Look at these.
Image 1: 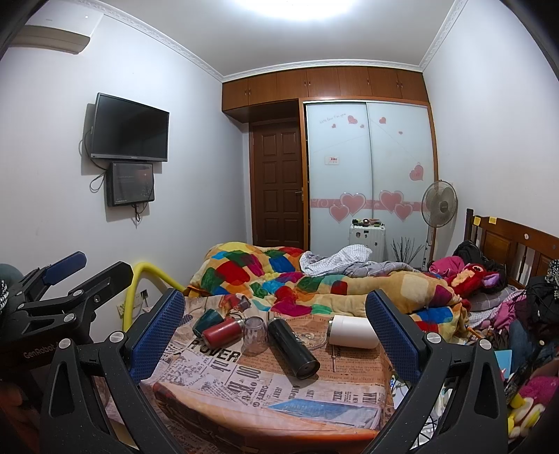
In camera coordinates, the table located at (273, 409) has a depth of 33 cm.
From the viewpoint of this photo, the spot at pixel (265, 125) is 296 cm away.
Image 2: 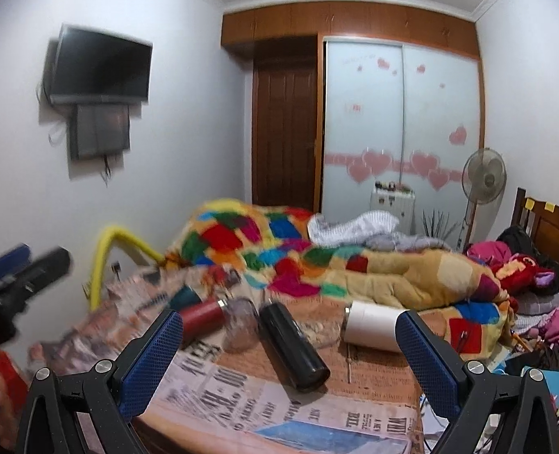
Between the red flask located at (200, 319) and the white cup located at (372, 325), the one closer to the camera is the white cup.
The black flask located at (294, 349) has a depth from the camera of 38 cm.
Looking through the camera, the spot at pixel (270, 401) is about 34 cm away.
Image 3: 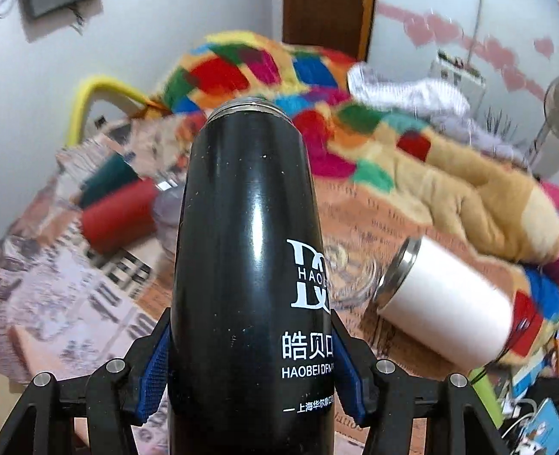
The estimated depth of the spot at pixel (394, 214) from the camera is 44 cm.
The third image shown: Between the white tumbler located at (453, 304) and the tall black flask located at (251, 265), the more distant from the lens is the white tumbler.
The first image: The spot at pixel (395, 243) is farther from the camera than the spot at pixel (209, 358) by 162 cm.
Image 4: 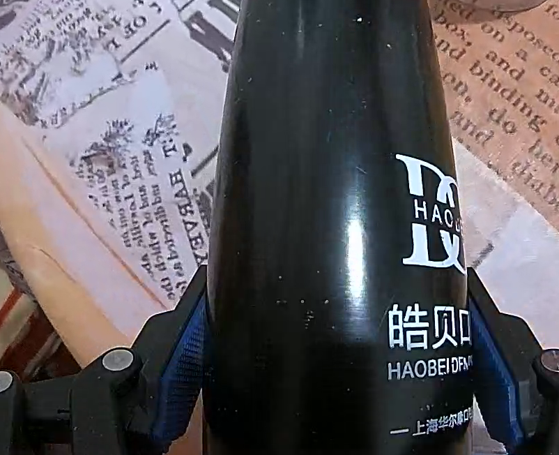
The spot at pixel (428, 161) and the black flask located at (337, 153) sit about 2 cm from each other.
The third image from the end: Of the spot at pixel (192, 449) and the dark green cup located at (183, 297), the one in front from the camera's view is the spot at pixel (192, 449).
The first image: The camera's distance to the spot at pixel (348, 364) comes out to 44 cm.
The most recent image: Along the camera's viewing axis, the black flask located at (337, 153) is 8 cm out.
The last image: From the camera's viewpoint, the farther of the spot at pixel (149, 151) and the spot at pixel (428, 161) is the spot at pixel (149, 151).
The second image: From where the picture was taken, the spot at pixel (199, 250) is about 92 cm away.
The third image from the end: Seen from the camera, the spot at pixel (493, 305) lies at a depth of 57 cm.
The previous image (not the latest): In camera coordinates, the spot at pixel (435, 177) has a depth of 48 cm.
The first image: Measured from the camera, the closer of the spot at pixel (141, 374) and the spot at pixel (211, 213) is the spot at pixel (141, 374).
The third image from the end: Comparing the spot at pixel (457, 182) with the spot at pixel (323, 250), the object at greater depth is the spot at pixel (457, 182).
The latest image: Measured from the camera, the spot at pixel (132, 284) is 16 cm away.
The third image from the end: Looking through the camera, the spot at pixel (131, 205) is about 146 cm away.
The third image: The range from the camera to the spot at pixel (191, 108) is 57 cm.
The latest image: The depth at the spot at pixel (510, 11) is 15 cm.
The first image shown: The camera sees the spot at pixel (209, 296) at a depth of 97 cm.
